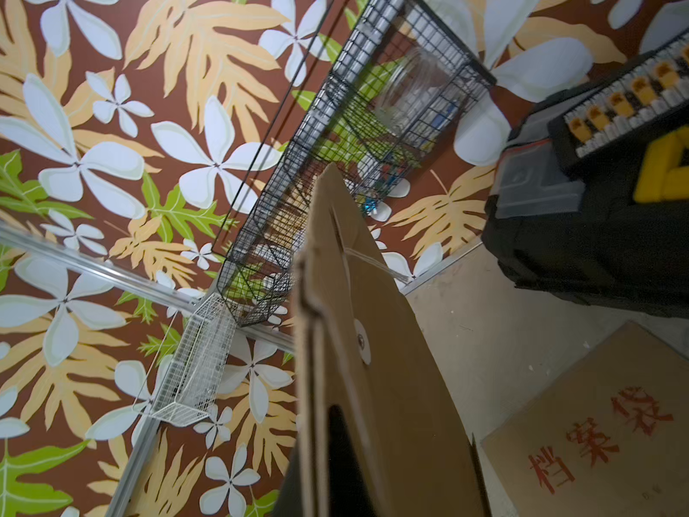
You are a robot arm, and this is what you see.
point [594, 153] distance from viewpoint: 0.267 m.
viewer distance to point [192, 447]: 0.674 m.
d(point [658, 403], point [594, 153]): 0.251 m.
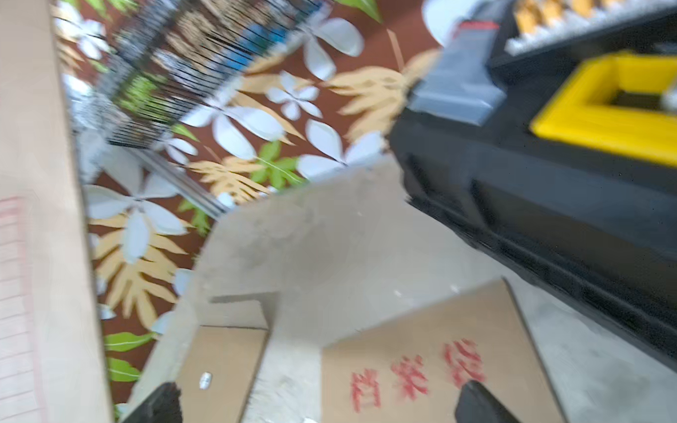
point [588, 140] distance from viewpoint: 0.181 m.
viewer distance to point [663, 11]: 0.174 m.
d(point [663, 11], point [283, 333]): 0.494 m.
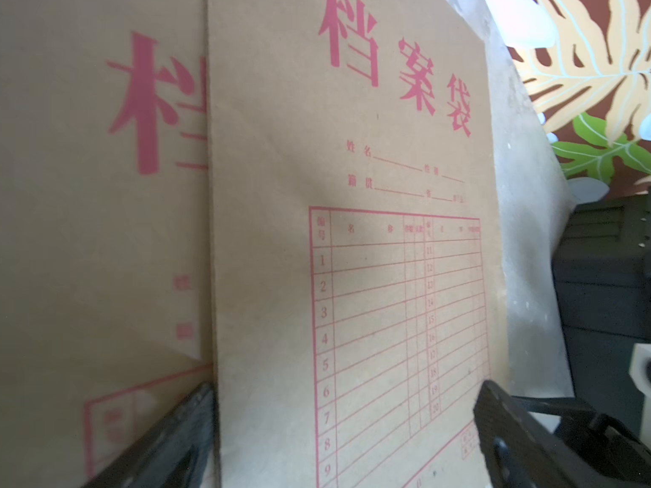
point [545, 83] distance from viewpoint: 0.352 m.
viewer distance to point [32, 294]: 0.079 m.
d(point [53, 246], point [558, 446]): 0.135 m.
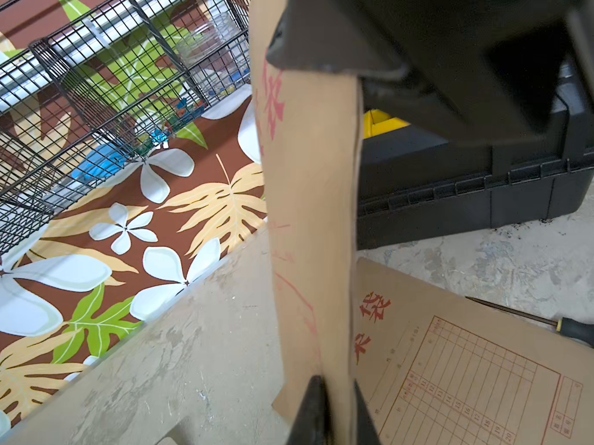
point [46, 338] distance from viewpoint: 0.612 m.
viewer distance to point [218, 440]: 0.408 m.
d(point [218, 440], point [152, 156]): 0.425 m.
